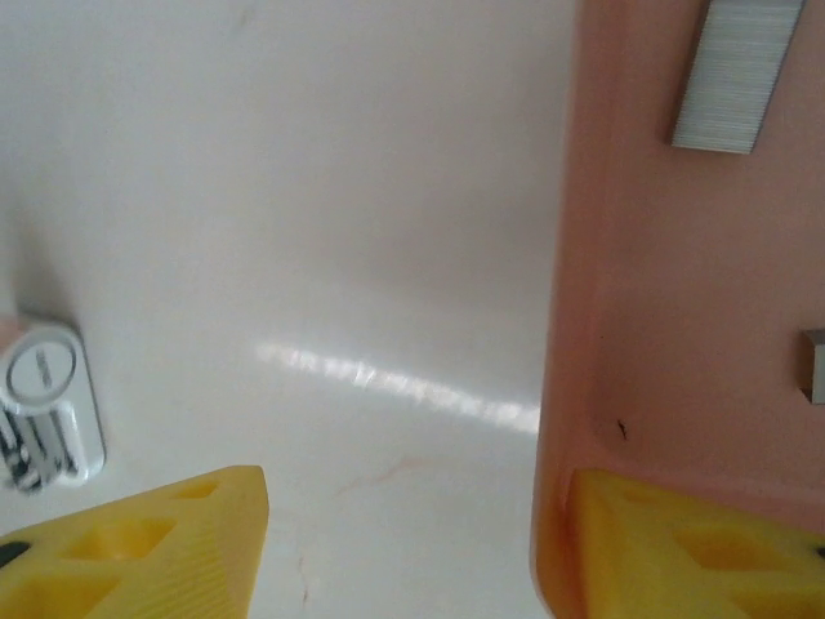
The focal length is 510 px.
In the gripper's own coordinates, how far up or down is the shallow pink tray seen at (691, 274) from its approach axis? up: 3.6 cm
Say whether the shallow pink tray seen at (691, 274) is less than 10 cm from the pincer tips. yep
